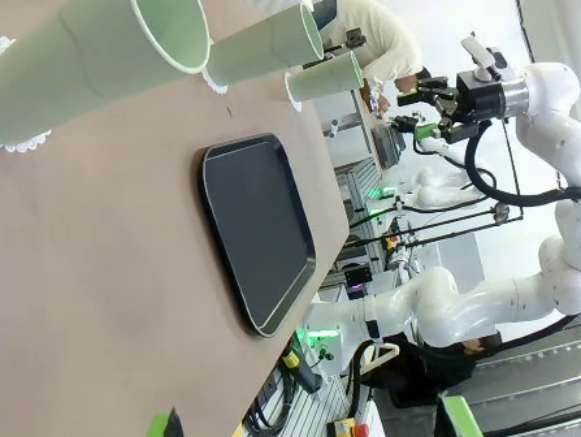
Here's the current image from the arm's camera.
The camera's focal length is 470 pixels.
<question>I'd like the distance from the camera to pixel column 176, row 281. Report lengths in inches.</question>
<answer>18.5</answer>
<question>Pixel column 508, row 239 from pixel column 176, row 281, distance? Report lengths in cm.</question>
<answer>343.3</answer>
